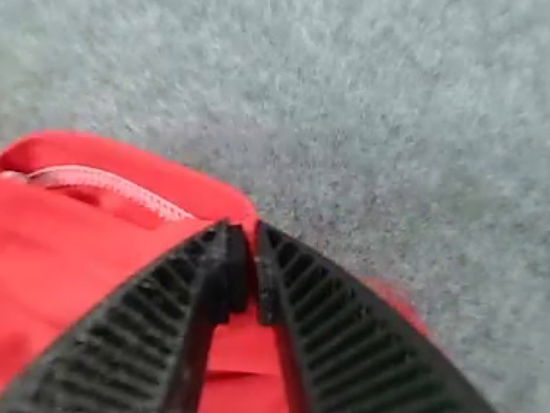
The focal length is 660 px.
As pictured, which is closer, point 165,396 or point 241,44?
point 165,396

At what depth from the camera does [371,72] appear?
239mm

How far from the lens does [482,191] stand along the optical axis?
23.1cm

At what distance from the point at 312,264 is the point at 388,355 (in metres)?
0.028

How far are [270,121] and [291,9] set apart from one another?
44mm

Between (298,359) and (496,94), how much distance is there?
0.541 ft

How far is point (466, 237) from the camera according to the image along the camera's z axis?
0.231 meters

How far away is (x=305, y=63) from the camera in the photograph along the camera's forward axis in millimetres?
242

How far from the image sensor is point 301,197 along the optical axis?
0.782 feet

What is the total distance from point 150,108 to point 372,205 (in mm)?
90

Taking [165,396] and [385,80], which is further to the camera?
[385,80]

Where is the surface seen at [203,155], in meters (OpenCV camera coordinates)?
(-0.026, -0.019, 0.244)

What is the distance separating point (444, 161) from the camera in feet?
0.767

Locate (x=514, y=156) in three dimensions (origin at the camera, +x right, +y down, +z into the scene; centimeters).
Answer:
(8.4, -1.7, 23.1)

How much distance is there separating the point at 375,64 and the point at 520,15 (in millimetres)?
55

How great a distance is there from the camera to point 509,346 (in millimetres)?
226

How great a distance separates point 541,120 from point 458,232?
1.96 inches

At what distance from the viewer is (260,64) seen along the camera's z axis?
0.244m

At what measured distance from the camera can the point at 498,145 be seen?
23.2 cm

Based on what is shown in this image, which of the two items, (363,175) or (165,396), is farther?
(363,175)

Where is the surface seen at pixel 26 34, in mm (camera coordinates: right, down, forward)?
(-96, -67, 256)
